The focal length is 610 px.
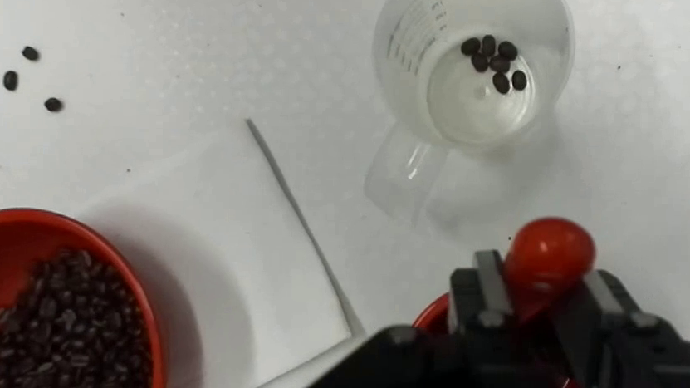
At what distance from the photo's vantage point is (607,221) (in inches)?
12.07

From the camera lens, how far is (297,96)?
35.8 centimetres

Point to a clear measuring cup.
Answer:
[473,38]

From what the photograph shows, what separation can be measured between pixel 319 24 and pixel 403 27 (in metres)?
0.087

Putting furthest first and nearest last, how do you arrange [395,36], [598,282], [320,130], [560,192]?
[320,130] → [560,192] → [395,36] → [598,282]

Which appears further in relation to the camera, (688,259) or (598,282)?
(688,259)

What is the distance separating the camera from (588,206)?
31.0 cm

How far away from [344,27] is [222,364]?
0.203 meters

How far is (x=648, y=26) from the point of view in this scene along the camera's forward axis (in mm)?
305

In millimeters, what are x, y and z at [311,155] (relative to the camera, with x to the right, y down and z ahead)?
(-18, -21, 354)

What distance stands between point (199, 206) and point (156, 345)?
0.089m

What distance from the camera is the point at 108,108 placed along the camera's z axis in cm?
39.2

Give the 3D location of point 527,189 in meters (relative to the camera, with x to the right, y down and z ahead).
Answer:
(0.098, -0.003, 0.319)

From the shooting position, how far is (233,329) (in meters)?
0.354

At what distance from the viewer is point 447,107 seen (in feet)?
1.088

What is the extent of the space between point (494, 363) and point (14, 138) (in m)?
0.385

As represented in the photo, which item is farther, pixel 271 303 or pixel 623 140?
pixel 271 303

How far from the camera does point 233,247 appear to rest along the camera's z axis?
358 mm
